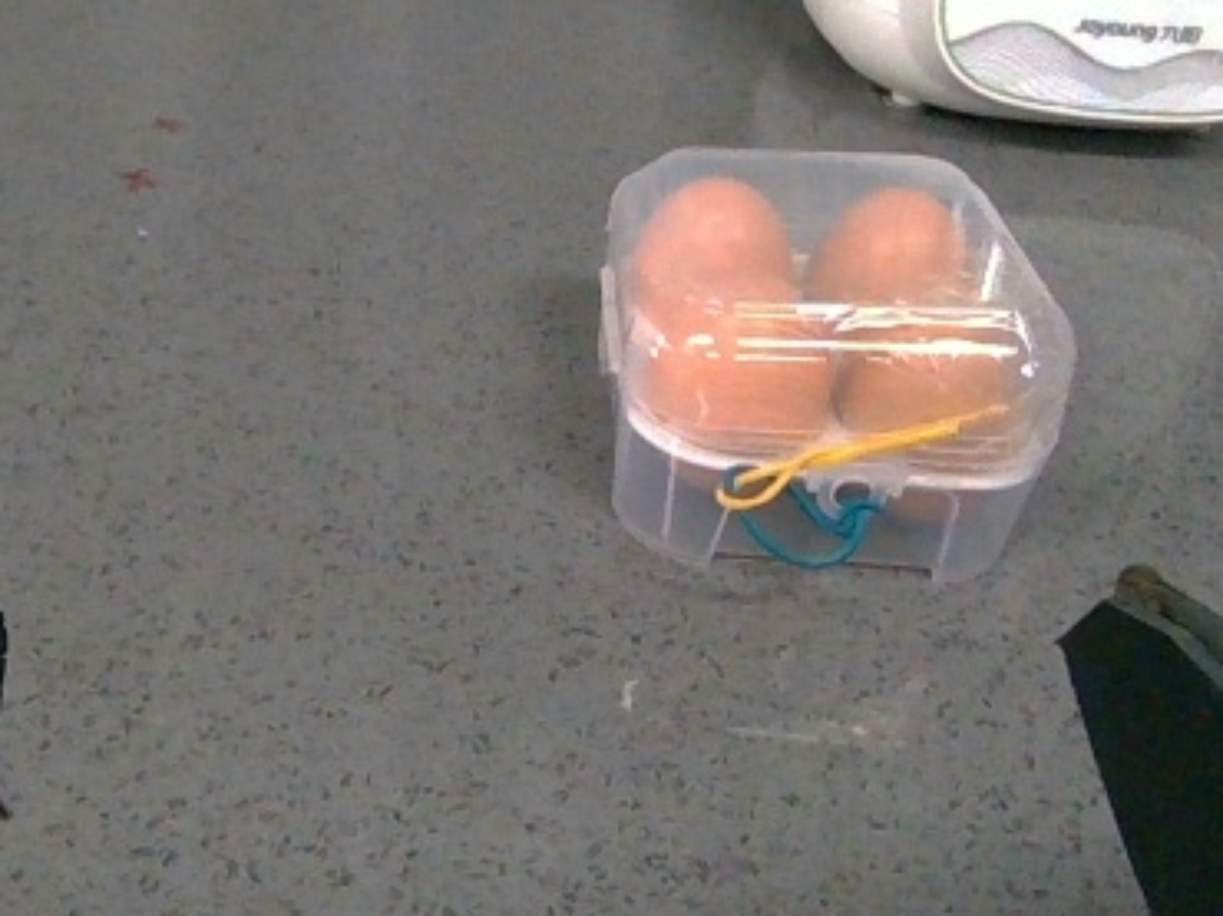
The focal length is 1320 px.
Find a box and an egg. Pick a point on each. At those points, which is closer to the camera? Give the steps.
Box: pixel (834, 335), depth ≈ 29.1 cm
Egg: pixel (894, 249), depth ≈ 32.9 cm
Depths: 29.1 < 32.9
Answer: box
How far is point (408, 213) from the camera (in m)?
0.450
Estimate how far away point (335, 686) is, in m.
0.272
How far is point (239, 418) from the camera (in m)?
0.347
